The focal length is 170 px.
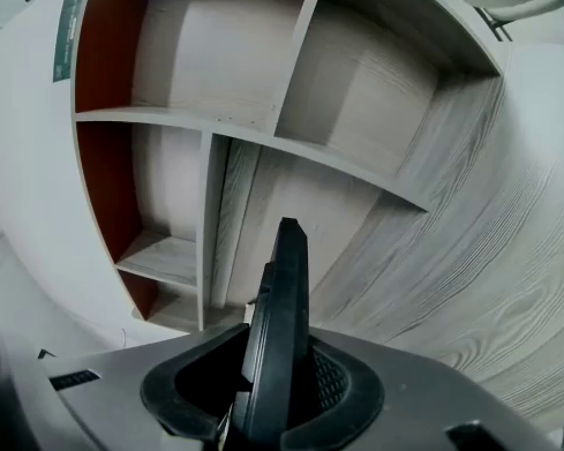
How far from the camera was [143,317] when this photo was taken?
457mm

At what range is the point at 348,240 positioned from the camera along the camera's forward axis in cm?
45.3

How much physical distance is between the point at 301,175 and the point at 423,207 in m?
0.232

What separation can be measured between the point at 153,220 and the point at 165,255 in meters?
0.105

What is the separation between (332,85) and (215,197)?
0.938 feet

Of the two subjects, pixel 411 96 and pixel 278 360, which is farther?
pixel 411 96

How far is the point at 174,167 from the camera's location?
0.331 metres

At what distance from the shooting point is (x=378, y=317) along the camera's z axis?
10.89 inches

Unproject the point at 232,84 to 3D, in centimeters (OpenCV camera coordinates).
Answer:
(-8.0, -23.9, 24.5)

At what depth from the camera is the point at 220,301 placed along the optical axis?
1.996 ft

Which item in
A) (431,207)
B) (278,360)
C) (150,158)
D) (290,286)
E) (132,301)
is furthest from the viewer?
(132,301)

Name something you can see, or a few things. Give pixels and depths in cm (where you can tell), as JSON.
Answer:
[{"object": "desk", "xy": [503, 277]}, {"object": "keyboard", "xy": [283, 312], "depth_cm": 8.3}]

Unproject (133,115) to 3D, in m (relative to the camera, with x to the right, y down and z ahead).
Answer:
(-0.190, -0.147, 0.163)

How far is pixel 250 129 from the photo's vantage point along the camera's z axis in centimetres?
20.2

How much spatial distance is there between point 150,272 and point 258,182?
1.048 ft

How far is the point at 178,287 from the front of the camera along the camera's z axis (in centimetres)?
57.1

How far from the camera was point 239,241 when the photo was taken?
44.7 centimetres

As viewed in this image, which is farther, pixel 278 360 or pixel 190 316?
pixel 190 316
